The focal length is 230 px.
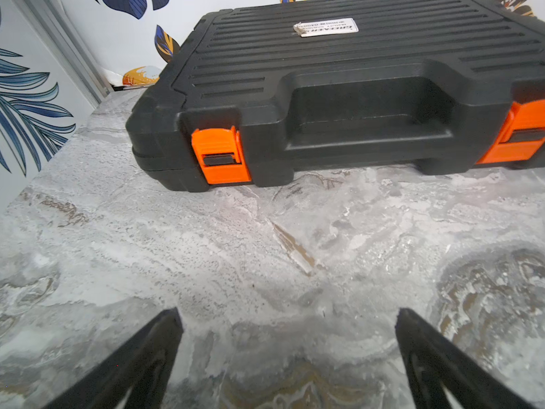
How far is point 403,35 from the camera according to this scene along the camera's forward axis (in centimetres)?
19.5

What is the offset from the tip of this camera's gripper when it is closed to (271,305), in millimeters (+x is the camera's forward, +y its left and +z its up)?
(54, 7, -15)

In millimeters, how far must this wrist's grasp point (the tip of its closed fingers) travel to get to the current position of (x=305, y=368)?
51

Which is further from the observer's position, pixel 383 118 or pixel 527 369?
pixel 383 118

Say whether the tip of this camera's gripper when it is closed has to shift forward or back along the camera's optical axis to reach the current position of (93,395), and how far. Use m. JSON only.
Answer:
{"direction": "back", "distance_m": 0.035}

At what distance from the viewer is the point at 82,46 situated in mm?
378

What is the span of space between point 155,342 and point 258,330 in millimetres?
72

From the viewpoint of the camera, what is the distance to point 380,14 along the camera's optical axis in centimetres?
23.6

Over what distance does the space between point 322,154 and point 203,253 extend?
11.5cm

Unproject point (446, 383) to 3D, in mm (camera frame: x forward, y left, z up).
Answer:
(67, -52, -50)

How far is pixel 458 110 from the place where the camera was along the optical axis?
0.467ft

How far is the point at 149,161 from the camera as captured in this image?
181 mm

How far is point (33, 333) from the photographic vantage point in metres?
0.166

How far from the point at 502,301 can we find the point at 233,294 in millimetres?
169

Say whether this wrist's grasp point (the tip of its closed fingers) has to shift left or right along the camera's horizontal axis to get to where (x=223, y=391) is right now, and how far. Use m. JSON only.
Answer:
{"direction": "left", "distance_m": 0.033}

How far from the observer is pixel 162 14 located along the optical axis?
13.89 inches

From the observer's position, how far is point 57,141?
345 millimetres

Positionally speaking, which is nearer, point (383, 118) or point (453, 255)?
point (453, 255)

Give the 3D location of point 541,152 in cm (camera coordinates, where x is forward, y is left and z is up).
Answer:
(15.8, -20.4, 3.7)

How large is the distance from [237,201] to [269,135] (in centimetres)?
7.1

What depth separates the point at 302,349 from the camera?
13.4 cm

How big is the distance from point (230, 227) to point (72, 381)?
122 millimetres

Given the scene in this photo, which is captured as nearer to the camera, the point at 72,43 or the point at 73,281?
the point at 73,281

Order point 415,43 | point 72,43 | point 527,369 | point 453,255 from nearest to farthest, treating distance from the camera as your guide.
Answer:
point 527,369 → point 453,255 → point 415,43 → point 72,43

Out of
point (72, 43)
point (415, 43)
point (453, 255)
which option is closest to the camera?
point (453, 255)

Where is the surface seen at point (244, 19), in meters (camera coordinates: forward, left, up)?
(0.284, 0.034, 0.220)

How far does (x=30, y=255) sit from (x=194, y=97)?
186 millimetres
